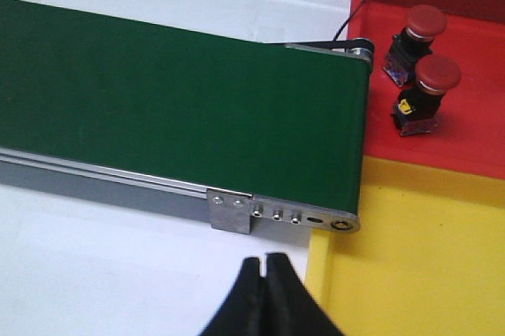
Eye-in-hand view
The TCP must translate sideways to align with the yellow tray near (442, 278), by fourteen centimetres right.
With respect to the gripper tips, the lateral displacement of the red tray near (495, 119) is twenty-three centimetres right.
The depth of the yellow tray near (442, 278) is thirty-six centimetres.
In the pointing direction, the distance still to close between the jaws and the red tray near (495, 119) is thirty-four centimetres.
